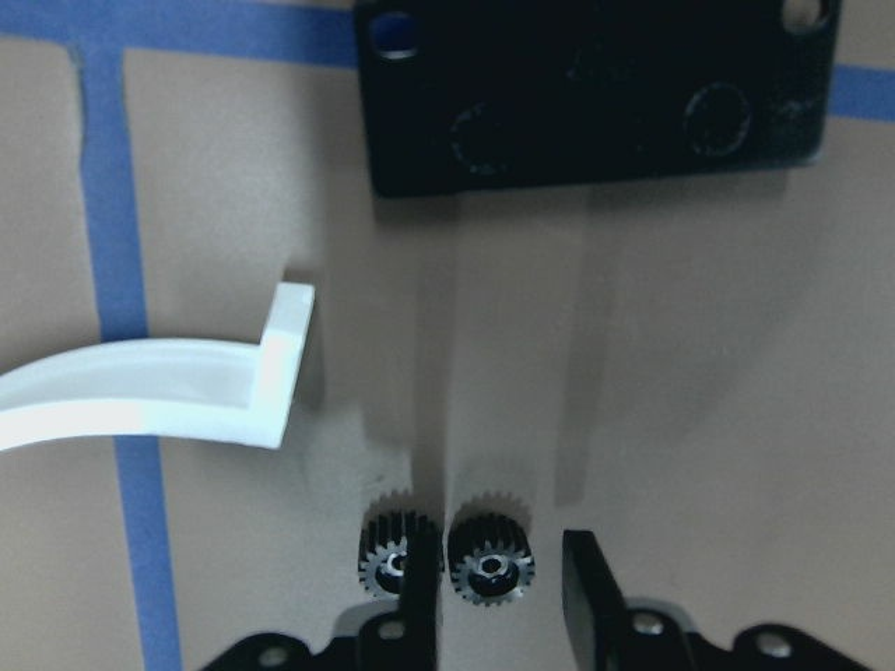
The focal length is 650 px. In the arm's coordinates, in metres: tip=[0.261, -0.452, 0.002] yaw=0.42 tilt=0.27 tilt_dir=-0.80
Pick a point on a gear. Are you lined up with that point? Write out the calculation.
Gear: at (490, 552)
Going straight down, the gripper lands at: (499, 562)
Offset right in the picture ≈ -0.003 m
Offset up in the picture ≈ 0.003 m
Picture right, in the arm's axes = (cos(yaw), sin(yaw)) = (cos(0.42), sin(0.42)) = (0.913, 0.408)
Picture up, in the arm's axes = (-sin(yaw), cos(yaw)) = (-0.408, 0.913)
Move = offset right × picture right + offset up × picture up = -0.003 × (0.913, 0.408) + 0.003 × (-0.408, 0.913) = (-0.004, 0.002) m
New position = tip + move = (0.261, -0.452) + (-0.004, 0.002) = (0.257, -0.450) m
Distance to move = √((-0.004)² + 0.002²) = 0.004 m
Lined up (within 0.02 m)? 0.004 < 0.02, so yes
